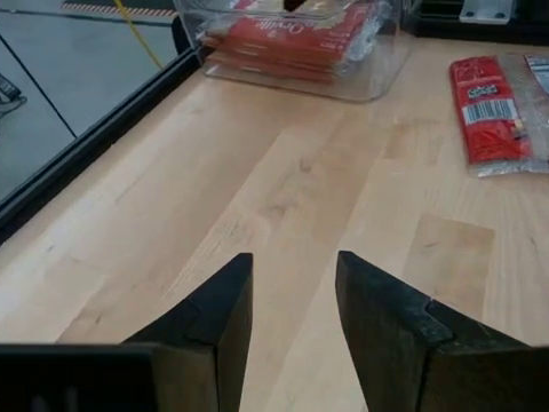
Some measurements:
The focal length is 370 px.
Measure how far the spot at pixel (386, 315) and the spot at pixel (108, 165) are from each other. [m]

0.340 m.

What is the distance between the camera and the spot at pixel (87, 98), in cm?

225.4 cm.

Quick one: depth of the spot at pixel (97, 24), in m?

3.138 m.

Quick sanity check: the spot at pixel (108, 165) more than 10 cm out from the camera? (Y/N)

Y.

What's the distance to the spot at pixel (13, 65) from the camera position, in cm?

273.5 cm.

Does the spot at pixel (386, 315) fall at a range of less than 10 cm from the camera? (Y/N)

Y.

